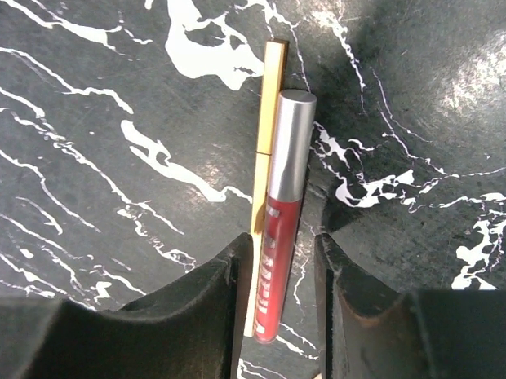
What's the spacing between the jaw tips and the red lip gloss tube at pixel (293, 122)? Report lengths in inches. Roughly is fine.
2 in
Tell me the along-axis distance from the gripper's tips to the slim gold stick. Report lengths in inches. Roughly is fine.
1 in
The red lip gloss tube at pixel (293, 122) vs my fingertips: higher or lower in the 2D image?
higher
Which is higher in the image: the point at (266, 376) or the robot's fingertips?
the robot's fingertips
